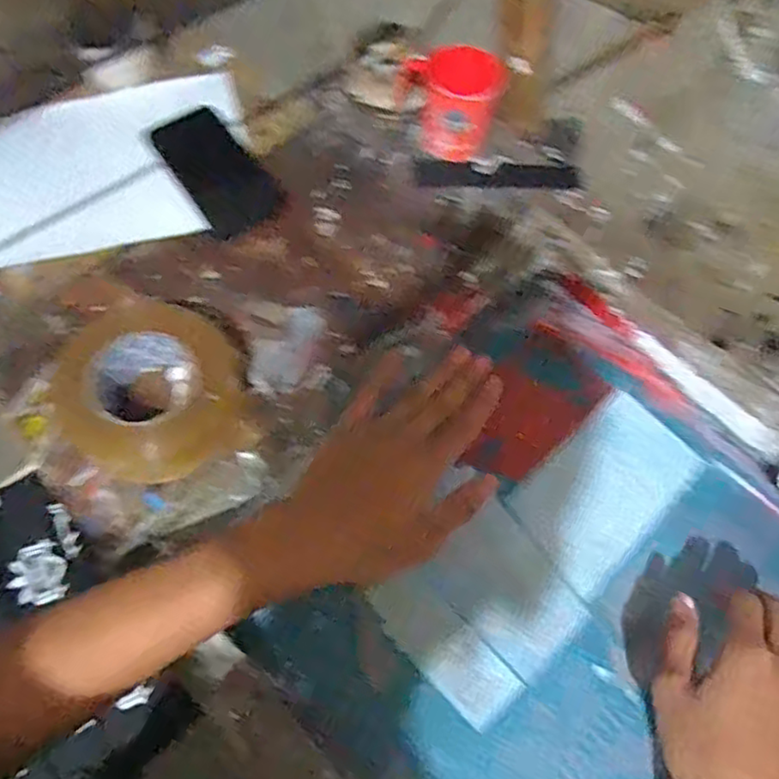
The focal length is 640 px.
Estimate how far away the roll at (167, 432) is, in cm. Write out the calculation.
Opposite edges: (47, 396), (246, 397)
Actual span across the line of sight ≈ 15.8 cm
Span in the image = √((246 - 47)² + (397 - 396)²) = 199 px
Distance from the camera = focal length · actual span / span in the image = 640 · 15.8 / 199 = 50.8 cm
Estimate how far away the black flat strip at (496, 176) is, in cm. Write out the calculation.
Opposite edges: (413, 173), (579, 176)
Actual span across the line of sight ≈ 16.9 cm
Span in the image = √((579 - 413)² + (176 - 173)²) = 166 px
Distance from the camera = focal length · actual span / span in the image = 640 · 16.9 / 166 = 65.2 cm
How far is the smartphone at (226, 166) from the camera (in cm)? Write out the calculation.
Opposite edges: (184, 115), (257, 224)
Actual span across the line of sight ≈ 13.0 cm
Span in the image = √((257 - 184)² + (224 - 115)²) = 131 px
Distance from the camera = focal length · actual span / span in the image = 640 · 13.0 / 131 = 63.5 cm
